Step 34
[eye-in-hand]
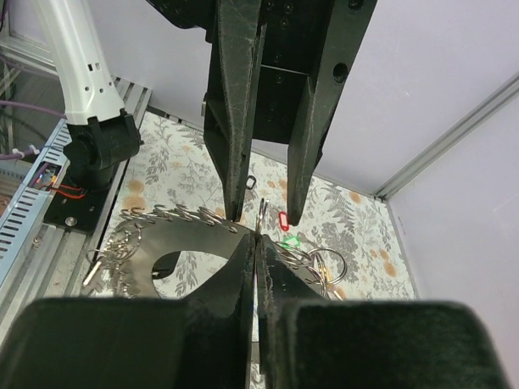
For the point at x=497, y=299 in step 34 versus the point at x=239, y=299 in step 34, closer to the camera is the point at x=239, y=299 in step 34.
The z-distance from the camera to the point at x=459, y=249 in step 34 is 76cm.
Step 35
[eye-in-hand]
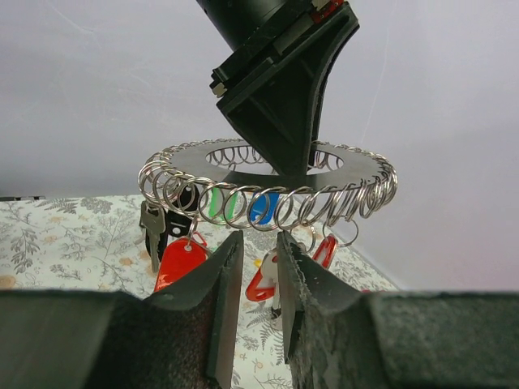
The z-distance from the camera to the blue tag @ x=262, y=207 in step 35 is 14cm.
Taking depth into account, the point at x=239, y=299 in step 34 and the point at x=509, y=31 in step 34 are 86cm apart.
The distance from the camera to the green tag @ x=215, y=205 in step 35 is 15cm.
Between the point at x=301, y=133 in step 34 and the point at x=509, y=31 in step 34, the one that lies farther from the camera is the point at x=509, y=31 in step 34.
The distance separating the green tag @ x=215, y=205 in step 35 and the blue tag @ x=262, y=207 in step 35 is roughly 2cm.
